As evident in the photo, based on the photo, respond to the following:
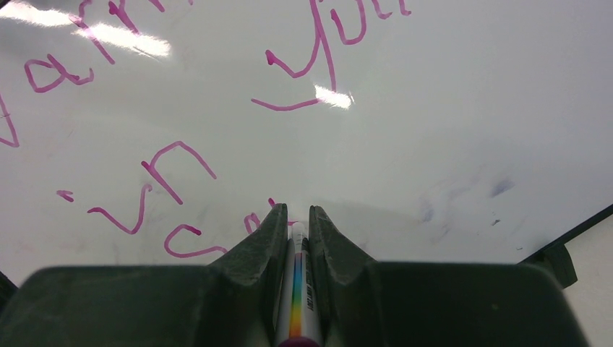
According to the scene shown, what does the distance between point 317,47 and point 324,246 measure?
11.4 centimetres

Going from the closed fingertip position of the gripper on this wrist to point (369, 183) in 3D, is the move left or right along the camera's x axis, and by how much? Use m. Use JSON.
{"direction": "right", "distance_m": 0.041}

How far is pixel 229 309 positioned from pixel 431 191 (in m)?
0.17

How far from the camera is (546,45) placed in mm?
170

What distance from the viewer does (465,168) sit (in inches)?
7.21

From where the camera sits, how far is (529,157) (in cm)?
18.4

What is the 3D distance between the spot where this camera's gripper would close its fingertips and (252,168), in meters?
0.04

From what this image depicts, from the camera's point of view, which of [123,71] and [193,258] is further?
[193,258]

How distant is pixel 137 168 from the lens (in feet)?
0.57

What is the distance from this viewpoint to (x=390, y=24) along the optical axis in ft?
0.54

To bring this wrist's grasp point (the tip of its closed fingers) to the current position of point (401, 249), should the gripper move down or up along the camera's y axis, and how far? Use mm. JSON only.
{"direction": "down", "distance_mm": 28}

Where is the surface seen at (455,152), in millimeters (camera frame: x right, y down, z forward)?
(88, -12, 181)

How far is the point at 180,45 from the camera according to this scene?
0.16 metres

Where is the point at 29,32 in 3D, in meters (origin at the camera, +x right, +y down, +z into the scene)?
(-0.139, -0.071, 0.158)

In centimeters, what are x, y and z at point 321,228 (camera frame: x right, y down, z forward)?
(0.6, 1.9, 10.9)

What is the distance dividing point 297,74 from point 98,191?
0.426 ft

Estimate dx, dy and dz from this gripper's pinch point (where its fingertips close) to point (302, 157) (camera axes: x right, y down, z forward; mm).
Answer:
(2, -27, 28)

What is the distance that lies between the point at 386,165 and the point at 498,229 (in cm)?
8.4

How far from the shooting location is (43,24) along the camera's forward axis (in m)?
0.16

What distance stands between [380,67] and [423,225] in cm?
9.6

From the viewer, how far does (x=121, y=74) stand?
0.537 feet

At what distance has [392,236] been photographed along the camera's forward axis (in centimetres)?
19.0

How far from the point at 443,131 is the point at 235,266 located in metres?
0.15

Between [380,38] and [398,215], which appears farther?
[398,215]
